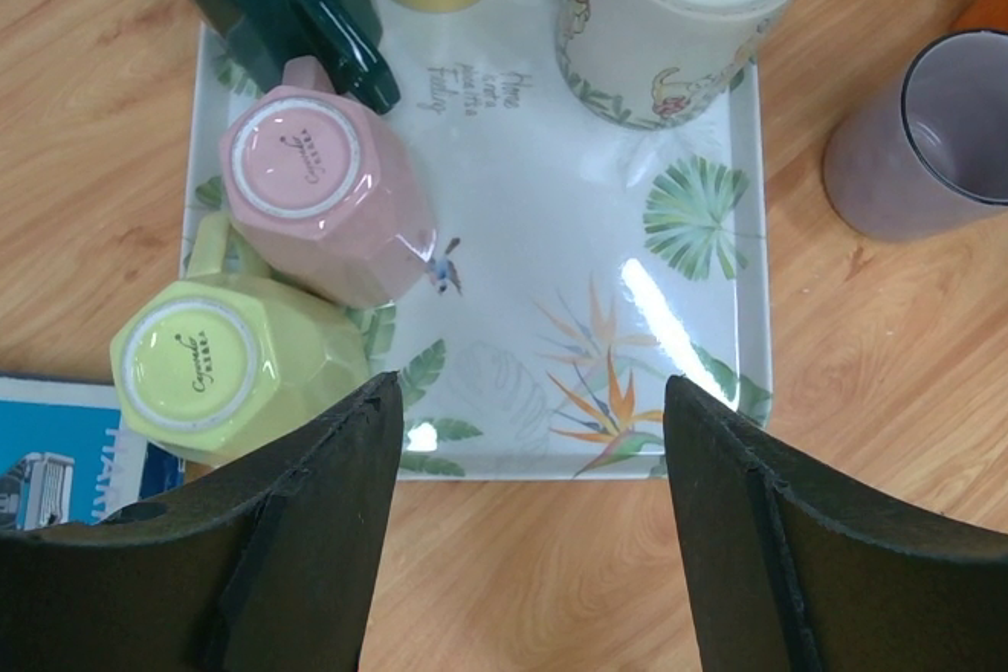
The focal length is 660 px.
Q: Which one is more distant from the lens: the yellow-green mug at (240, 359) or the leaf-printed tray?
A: the leaf-printed tray
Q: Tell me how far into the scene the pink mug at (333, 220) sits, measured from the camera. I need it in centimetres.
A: 25.2cm
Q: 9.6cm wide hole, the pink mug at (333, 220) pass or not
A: yep
